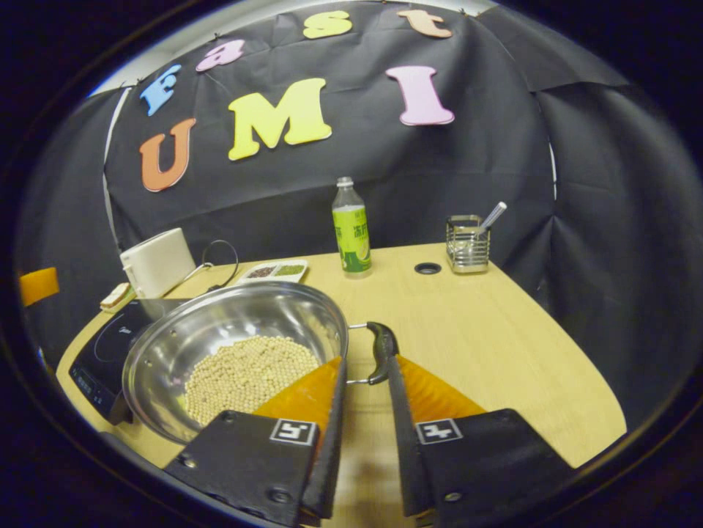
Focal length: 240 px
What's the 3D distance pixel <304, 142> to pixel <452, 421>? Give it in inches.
30 inches

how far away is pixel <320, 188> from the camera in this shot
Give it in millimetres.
665 millimetres

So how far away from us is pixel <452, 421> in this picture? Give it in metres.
0.06 metres

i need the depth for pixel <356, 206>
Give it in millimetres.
413 millimetres

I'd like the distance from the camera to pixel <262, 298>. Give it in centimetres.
29 centimetres

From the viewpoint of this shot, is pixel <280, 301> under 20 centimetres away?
No

